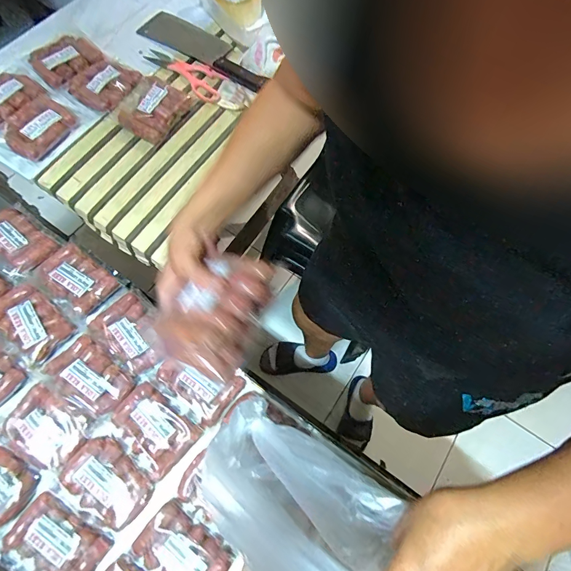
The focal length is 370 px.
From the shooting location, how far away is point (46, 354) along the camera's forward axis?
23.87 inches

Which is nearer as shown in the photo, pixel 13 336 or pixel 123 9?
pixel 13 336

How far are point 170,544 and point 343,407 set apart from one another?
79.8 centimetres

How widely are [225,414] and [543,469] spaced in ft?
1.443

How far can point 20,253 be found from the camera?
2.138 ft

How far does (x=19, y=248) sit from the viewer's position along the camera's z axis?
2.141ft

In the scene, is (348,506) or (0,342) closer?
(348,506)

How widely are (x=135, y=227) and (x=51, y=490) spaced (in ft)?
1.403

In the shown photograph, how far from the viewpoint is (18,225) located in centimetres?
67.6

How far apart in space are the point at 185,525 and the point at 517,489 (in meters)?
0.455

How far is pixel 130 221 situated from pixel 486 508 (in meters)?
0.636

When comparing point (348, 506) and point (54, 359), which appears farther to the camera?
point (54, 359)

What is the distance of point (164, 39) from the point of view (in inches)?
32.59

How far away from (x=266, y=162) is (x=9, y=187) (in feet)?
4.807

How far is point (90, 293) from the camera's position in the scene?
2.097 ft

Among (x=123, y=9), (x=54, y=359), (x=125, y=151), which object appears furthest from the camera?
(x=123, y=9)

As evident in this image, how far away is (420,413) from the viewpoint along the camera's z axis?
61.6 centimetres

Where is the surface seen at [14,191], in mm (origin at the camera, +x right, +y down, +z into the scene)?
(-1058, -366, 1427)

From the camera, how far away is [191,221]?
17.75 inches

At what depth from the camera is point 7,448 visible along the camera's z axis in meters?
0.557

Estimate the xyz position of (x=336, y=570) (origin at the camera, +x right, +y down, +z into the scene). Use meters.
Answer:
(0.039, 0.222, 0.284)

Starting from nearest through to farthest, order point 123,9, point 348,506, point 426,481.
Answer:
point 348,506 → point 123,9 → point 426,481

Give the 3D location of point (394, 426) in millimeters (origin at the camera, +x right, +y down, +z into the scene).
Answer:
(359, 467, 1208)
